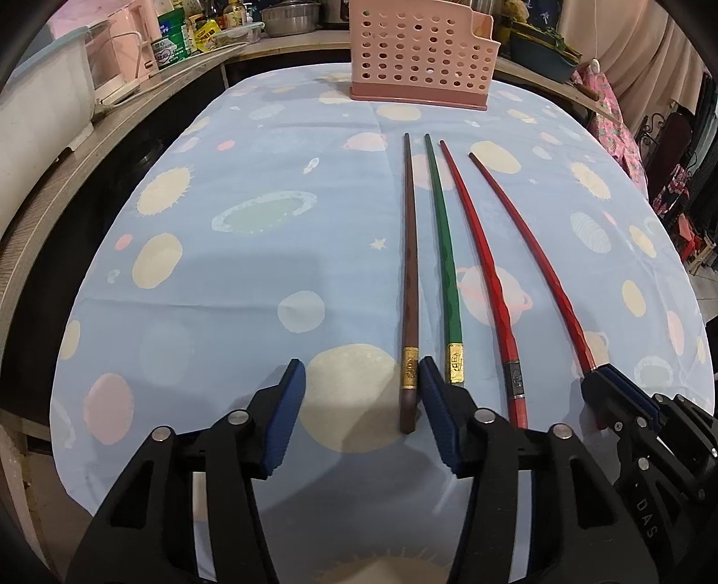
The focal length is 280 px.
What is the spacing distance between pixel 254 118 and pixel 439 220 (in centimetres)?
25.1

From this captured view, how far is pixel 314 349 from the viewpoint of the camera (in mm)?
129

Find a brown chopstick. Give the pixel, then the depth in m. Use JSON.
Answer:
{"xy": [411, 279], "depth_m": 0.148}

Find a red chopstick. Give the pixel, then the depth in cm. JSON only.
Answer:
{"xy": [493, 282], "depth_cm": 14.5}

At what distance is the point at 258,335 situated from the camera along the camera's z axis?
13.2cm

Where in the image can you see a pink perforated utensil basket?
[422, 49]

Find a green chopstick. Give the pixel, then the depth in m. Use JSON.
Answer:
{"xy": [442, 251], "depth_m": 0.156}

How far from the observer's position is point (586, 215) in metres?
0.186

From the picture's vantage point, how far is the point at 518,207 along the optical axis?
182 millimetres

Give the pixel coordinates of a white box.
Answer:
(40, 103)

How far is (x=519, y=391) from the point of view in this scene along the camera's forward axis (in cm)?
11.3

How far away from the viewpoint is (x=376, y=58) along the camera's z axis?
23.3 centimetres

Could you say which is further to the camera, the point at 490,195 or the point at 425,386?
the point at 490,195

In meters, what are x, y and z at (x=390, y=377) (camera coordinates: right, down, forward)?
(0.014, 0.040, 0.123)

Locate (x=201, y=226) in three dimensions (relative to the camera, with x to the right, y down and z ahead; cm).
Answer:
(-11.3, -4.7, 17.1)

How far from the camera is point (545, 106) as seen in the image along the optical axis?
0.354 m

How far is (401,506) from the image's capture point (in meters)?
0.092

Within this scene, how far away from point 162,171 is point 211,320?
204 mm

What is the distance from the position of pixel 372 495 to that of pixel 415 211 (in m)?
0.165

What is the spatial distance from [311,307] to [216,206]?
0.383 feet

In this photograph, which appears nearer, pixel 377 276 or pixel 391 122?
pixel 377 276

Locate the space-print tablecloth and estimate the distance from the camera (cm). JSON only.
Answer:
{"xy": [224, 279], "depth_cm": 14.9}

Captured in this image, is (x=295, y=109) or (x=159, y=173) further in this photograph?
(x=295, y=109)
